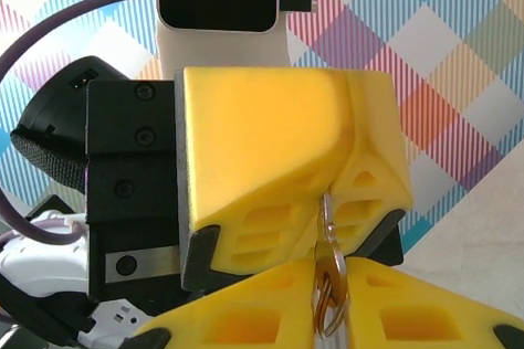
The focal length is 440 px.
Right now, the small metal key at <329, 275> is 0.01 m from the gripper tips.
